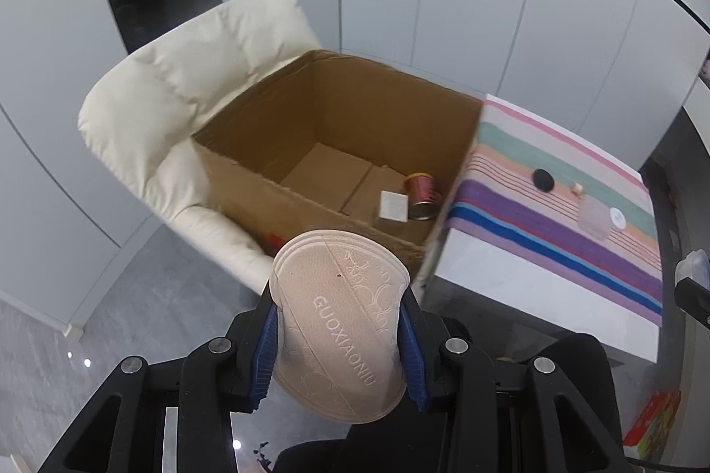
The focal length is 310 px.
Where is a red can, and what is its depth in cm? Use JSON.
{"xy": [424, 199], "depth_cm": 48.2}
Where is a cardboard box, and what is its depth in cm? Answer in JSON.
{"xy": [302, 152], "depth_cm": 59.9}
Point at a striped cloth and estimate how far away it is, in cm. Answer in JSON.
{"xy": [498, 206], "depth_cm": 48.7}
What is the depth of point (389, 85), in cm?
44.7
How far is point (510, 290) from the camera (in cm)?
40.4
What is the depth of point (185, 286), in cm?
89.1
